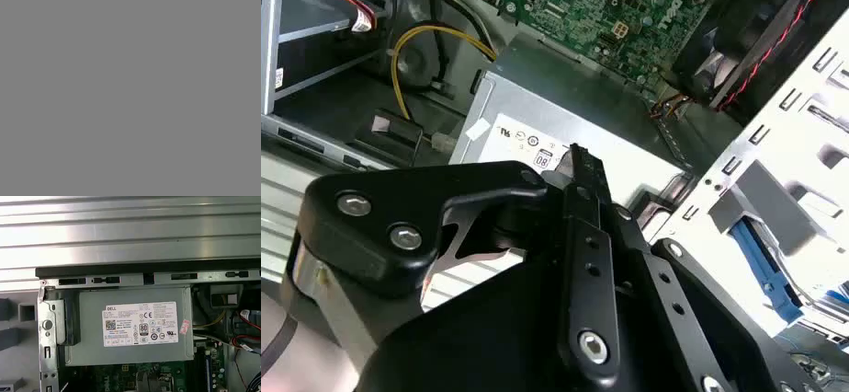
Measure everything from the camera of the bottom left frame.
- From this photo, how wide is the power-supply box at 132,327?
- Roughly 10.6 centimeters.
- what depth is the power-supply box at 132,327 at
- I'd estimate 22.3 centimeters.
